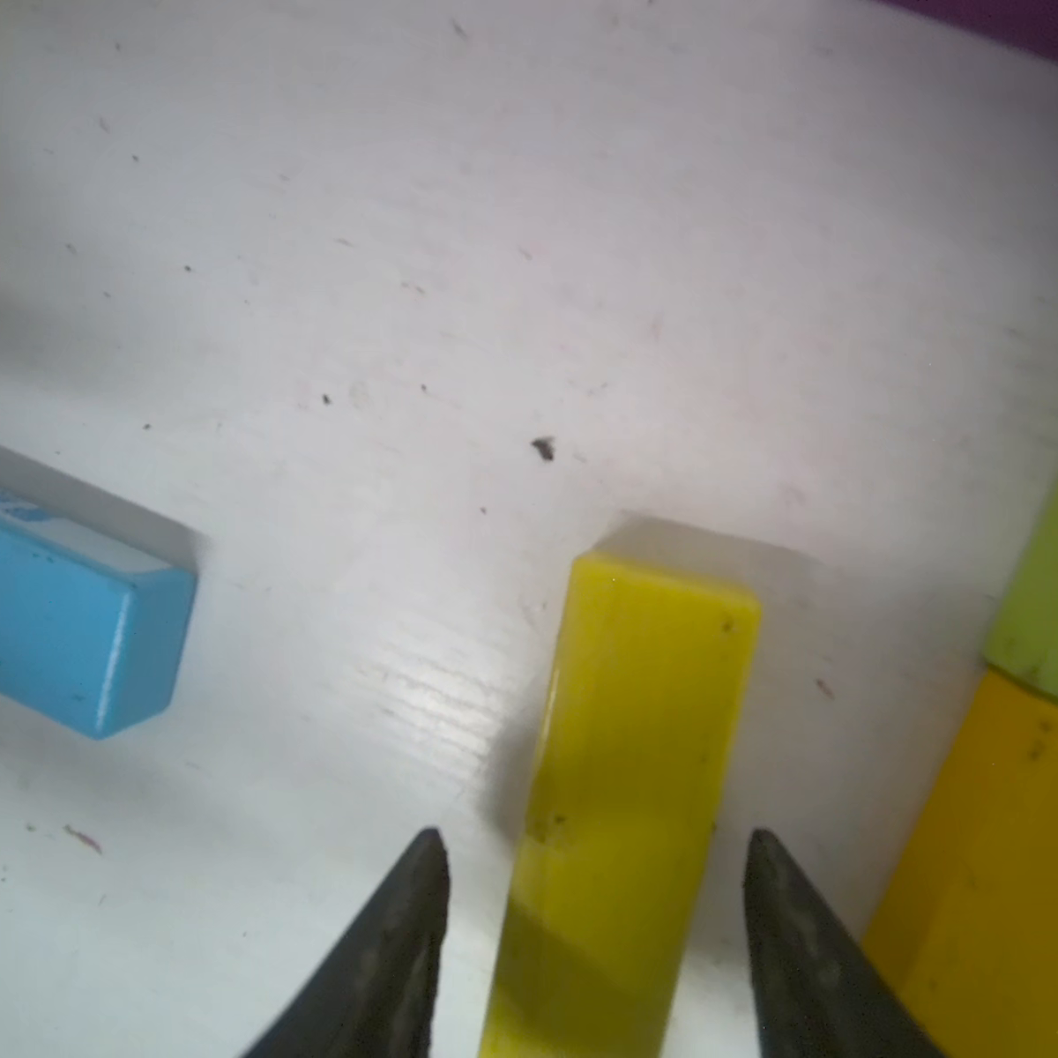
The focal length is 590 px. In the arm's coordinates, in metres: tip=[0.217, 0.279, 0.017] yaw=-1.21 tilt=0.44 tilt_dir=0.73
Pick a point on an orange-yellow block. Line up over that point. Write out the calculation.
Orange-yellow block: at (1042, 871)
Going straight down, the gripper lands at: (586, 862)
Error right in the image: about 0.065 m
Error up in the image: about 0.006 m
Image right, in the arm's axes = (cos(yaw), sin(yaw)) = (cos(-1.21), sin(-1.21)) = (0.353, -0.936)
Image up, in the arm's axes = (-sin(yaw), cos(yaw)) = (0.936, 0.353)
Move = error right * image right + error up * image up = 0.065 * (0.353, -0.936) + 0.006 * (0.936, 0.353) = (0.029, -0.059) m
Goal = tip + move = (0.217, 0.279) + (0.029, -0.059) = (0.246, 0.220) m
Distance to move = sqrt(0.029^2 + (-0.059)^2) = 0.066 m
Lined up before moving (within 0.02 m)? 0.066 >= 0.02, so no
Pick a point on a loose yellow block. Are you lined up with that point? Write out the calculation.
Loose yellow block: at (639, 732)
Going straight down, the gripper lands at: (586, 862)
Error right in the image: about 0.009 m
Error up in the image: about 0.020 m
Image right, in the arm's axes = (cos(yaw), sin(yaw)) = (cos(-1.21), sin(-1.21)) = (0.353, -0.936)
Image up, in the arm's axes = (-sin(yaw), cos(yaw)) = (0.936, 0.353)
Move = error right * image right + error up * image up = 0.009 * (0.353, -0.936) + 0.020 * (0.936, 0.353) = (0.022, -0.001) m
Goal = tip + move = (0.217, 0.279) + (0.022, -0.001) = (0.239, 0.278) m
Distance to move = sqrt(0.022^2 + (-0.001)^2) = 0.022 m
Lined up (within 0.02 m)? 0.022 >= 0.02, so no
